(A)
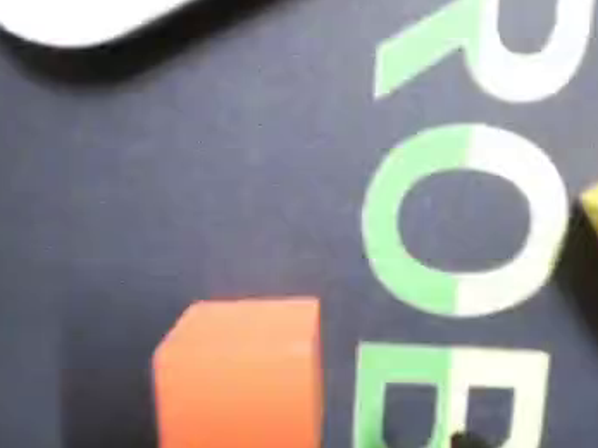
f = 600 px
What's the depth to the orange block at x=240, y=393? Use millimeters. 97 mm
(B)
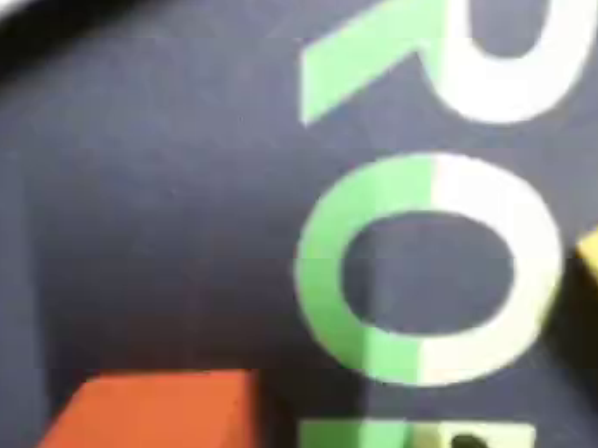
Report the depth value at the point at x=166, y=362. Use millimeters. 108 mm
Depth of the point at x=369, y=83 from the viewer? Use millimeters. 90 mm
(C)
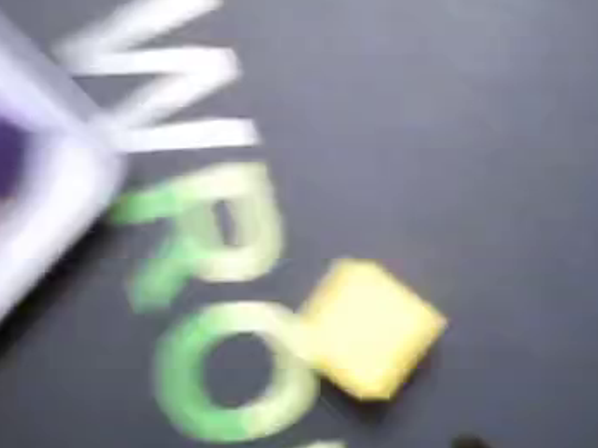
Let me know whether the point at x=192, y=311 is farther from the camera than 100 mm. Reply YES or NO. YES
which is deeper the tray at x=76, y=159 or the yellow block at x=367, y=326 the tray
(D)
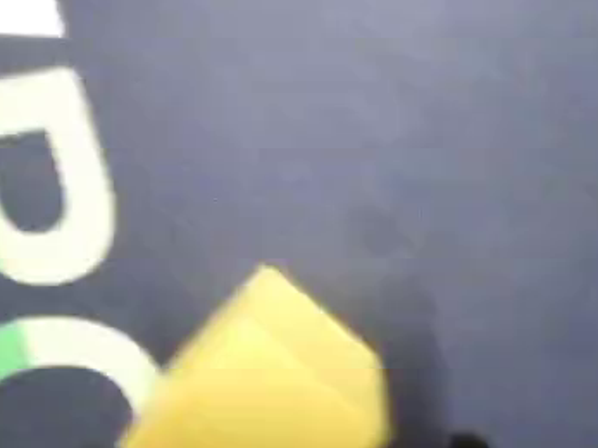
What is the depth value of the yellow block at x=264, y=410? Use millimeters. 90 mm
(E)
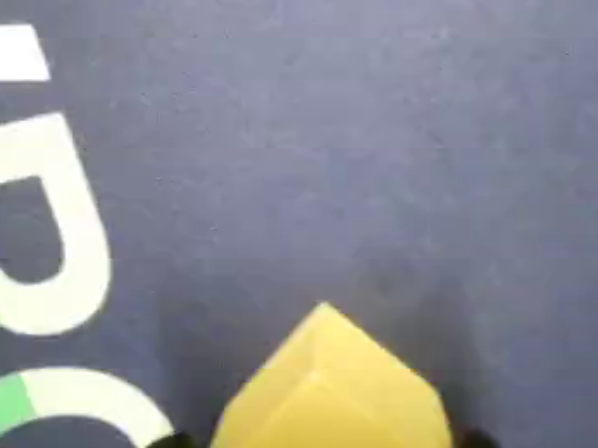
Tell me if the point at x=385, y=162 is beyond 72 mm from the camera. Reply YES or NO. YES
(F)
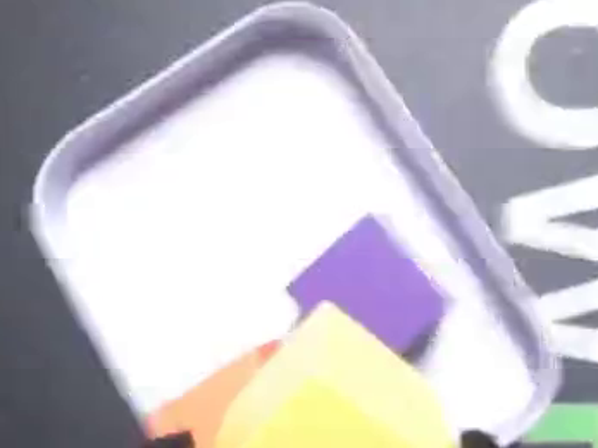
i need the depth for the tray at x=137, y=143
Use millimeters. 174 mm
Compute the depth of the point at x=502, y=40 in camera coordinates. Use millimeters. 162 mm
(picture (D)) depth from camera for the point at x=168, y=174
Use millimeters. 110 mm
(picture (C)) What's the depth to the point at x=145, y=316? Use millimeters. 180 mm
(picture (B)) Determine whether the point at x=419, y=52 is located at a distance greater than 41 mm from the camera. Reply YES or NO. YES
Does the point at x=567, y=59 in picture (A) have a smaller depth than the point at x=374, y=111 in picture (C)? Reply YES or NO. YES
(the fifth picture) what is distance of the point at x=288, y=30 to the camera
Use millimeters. 97 mm
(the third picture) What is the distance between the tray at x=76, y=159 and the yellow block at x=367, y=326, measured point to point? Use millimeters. 102 mm
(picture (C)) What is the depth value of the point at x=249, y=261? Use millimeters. 177 mm
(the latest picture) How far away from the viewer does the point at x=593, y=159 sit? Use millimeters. 154 mm
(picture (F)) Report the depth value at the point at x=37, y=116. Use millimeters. 183 mm
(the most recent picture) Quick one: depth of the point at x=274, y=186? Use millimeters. 167 mm
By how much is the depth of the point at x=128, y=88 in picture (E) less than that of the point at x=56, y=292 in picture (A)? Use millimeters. 24 mm
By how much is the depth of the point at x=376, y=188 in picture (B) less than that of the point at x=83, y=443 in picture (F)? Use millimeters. 73 mm
